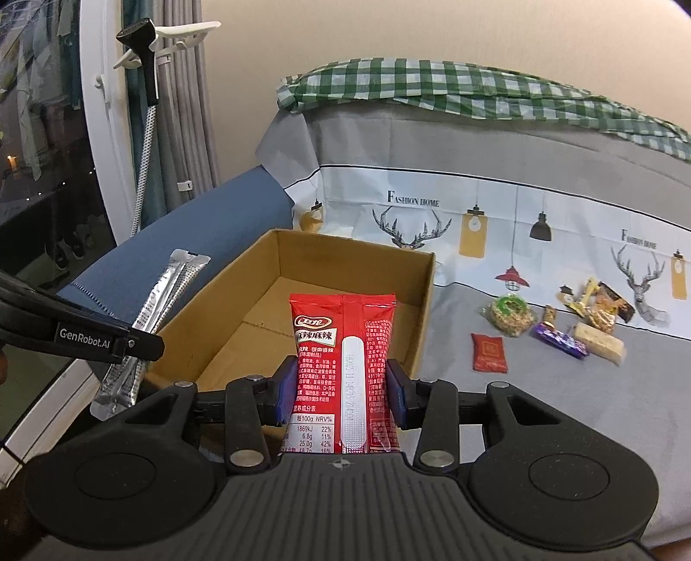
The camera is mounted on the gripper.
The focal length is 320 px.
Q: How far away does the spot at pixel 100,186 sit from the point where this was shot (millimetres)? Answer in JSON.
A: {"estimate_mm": 884}
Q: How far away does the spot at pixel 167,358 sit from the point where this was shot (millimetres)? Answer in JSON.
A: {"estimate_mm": 344}
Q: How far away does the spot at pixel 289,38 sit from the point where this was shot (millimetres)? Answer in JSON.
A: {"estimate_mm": 769}
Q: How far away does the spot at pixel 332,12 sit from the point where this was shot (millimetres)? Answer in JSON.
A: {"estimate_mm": 689}
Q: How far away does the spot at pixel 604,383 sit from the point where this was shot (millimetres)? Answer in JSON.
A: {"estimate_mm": 386}
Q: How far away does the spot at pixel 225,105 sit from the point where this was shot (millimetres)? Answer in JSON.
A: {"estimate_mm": 962}
